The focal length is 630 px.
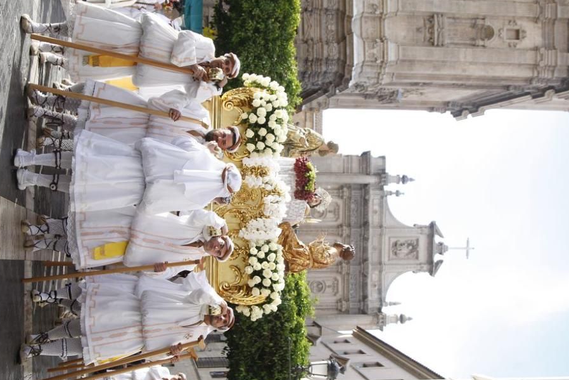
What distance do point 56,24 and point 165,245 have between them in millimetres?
3370

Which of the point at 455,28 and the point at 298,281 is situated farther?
the point at 455,28

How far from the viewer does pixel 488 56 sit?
2161cm

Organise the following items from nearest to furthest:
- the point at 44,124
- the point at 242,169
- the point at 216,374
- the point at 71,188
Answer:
the point at 71,188 → the point at 44,124 → the point at 242,169 → the point at 216,374

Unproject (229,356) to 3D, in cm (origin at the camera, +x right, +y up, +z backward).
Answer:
(-149, -453, -1720)

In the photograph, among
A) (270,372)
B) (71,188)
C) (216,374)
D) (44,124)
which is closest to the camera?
(71,188)

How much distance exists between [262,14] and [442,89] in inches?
378

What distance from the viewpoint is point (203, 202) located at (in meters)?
8.00

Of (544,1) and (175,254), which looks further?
(544,1)

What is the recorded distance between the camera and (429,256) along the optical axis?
27.5 meters

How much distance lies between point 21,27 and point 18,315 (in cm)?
364

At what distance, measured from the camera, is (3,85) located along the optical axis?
23.9 feet

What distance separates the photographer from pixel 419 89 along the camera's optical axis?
25.1 meters

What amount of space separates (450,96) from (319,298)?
33.6 feet

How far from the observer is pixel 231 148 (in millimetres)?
9148

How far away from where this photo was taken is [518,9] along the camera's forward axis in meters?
21.6

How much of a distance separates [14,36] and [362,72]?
47.7 feet

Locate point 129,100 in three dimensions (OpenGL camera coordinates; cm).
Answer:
(-214, 124, -876)

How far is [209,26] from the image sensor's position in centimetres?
2138

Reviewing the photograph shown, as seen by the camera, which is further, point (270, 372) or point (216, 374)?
point (216, 374)

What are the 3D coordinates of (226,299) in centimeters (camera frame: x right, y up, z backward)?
(-111, -210, -1210)

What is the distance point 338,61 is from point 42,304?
14.9 m

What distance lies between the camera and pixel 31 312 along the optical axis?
27.3 ft
